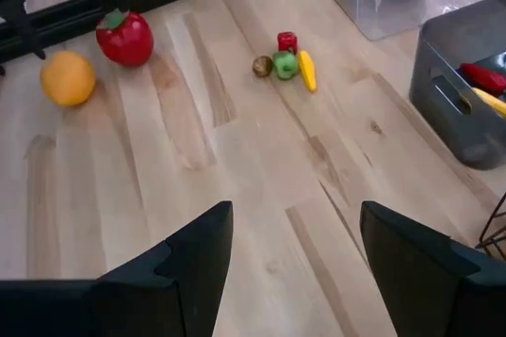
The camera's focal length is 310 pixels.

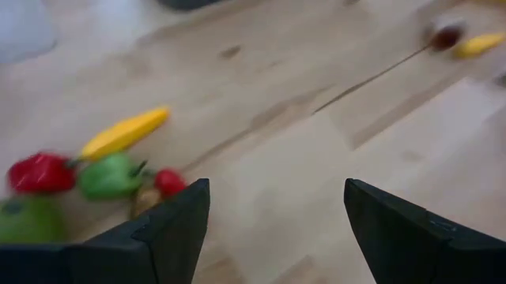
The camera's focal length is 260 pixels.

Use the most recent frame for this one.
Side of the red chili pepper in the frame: left.
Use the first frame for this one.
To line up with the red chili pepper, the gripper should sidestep right.
